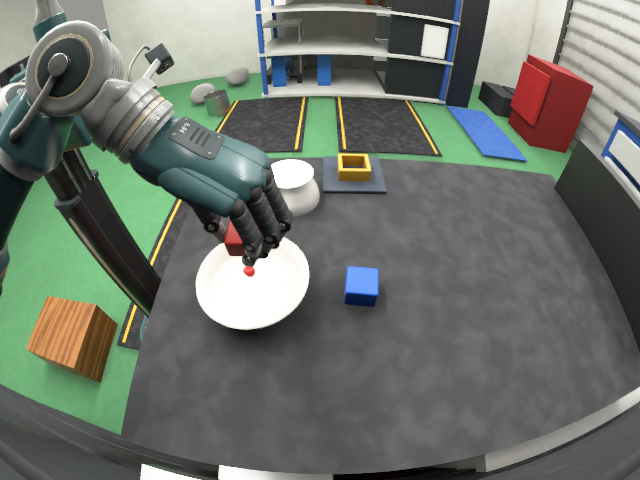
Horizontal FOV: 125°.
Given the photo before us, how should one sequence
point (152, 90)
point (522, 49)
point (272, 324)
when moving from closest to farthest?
point (152, 90) → point (272, 324) → point (522, 49)

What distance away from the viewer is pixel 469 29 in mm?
2377

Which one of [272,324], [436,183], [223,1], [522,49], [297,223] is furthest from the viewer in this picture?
[522,49]

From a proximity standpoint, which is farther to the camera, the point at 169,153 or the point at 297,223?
the point at 297,223

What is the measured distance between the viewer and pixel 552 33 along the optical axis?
8.474ft

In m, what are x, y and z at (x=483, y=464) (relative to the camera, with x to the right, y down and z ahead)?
(0.291, 0.400, 0.357)

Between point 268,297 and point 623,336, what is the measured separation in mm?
754

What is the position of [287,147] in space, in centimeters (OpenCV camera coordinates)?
(-27.1, -77.3, 236.1)

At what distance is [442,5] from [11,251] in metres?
4.944

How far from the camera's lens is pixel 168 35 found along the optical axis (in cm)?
335.4

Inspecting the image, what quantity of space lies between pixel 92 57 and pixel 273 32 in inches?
167.42

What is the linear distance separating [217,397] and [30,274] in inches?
95.06

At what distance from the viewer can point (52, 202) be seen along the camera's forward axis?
206.4 cm

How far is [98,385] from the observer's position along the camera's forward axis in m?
1.070

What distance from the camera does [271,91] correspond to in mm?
3169

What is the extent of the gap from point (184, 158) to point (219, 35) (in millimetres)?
4664

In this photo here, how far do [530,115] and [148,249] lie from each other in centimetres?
374.9

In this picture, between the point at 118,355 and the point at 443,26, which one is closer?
the point at 118,355

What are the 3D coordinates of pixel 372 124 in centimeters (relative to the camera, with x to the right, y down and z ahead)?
(50.6, -111.2, 265.0)

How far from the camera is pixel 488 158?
235.4 centimetres

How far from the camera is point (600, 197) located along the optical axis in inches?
19.41

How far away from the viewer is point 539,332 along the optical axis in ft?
1.325

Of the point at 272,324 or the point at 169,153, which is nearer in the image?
the point at 169,153
